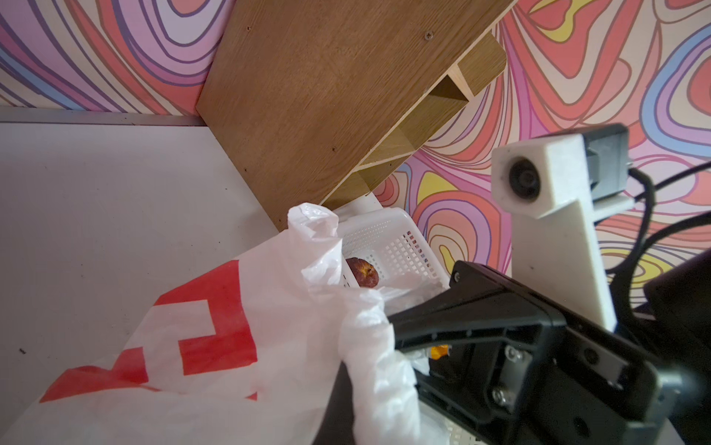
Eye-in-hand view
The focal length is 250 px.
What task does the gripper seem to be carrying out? It seems to be handling a white plastic bag with red markings, perhaps to bag or unbag items.
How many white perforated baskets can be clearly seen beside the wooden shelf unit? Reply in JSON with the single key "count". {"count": 1}
For this image, determine the depth of the reddish-brown fruit at 361,270. 36.9 cm
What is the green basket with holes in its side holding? The basket is white, not green, and a reddish-brown round item can be seen in it.
